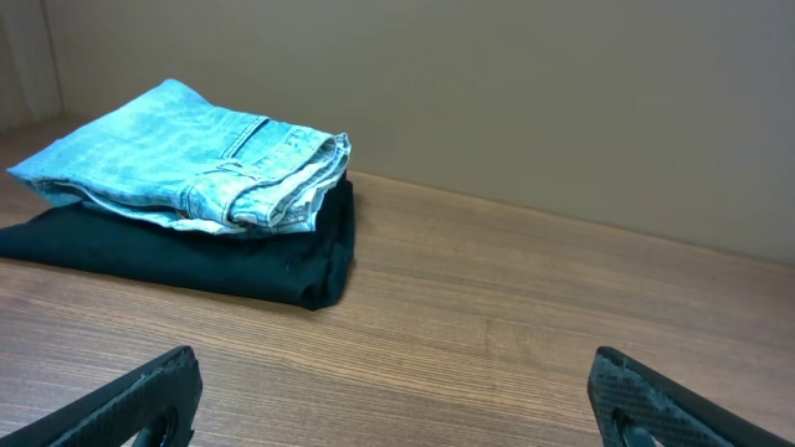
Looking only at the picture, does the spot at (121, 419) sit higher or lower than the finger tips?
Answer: Lower.
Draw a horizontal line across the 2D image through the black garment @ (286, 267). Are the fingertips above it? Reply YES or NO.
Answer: NO.
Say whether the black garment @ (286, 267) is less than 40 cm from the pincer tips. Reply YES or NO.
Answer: YES.
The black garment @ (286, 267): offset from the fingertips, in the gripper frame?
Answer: 9.4 cm to the left / 11.0 cm down / 21.8 cm forward.
